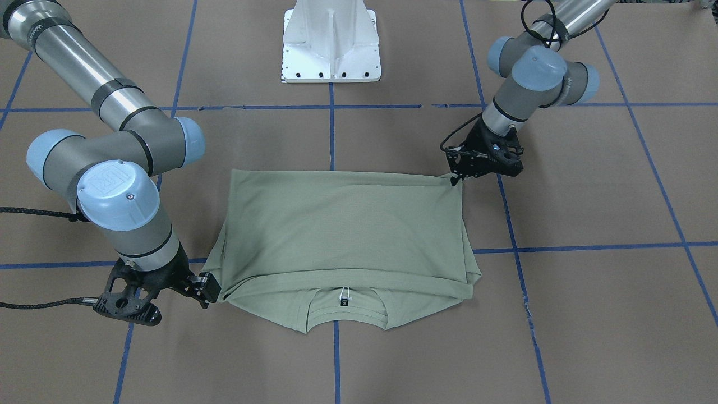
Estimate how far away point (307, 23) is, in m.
0.981
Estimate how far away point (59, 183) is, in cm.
47.1
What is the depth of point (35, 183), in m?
0.877
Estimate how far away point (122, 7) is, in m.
1.119
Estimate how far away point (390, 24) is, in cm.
113.0
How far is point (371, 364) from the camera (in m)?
0.749
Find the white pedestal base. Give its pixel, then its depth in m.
(324, 40), 0.976 m
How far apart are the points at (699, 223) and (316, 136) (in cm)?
93.4
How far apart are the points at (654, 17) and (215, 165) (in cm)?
137.3
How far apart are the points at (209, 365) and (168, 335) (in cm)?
10.3
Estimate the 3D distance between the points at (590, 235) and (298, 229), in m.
0.661
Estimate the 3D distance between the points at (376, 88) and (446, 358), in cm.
67.8
